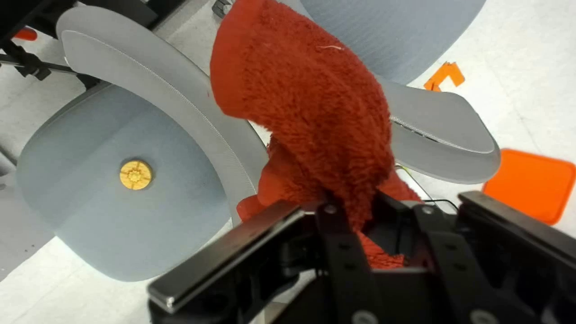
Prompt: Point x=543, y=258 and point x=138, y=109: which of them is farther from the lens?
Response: Point x=138, y=109 is further.

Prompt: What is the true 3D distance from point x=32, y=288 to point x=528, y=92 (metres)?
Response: Close to 2.11 metres.

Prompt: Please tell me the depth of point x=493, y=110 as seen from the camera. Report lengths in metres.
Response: 1.33 metres.

